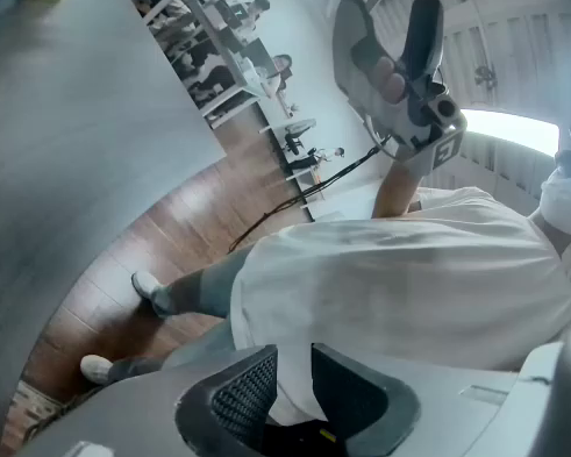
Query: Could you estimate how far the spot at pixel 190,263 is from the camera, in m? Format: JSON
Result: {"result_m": 1.178}
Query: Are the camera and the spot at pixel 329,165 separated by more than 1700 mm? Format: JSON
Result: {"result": true}
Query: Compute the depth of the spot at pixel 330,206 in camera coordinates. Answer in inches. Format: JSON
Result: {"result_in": 163.3}
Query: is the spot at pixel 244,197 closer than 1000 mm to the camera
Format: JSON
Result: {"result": false}
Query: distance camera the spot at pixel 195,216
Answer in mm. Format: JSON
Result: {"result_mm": 1394}
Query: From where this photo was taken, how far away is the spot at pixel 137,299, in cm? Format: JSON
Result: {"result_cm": 73.7}
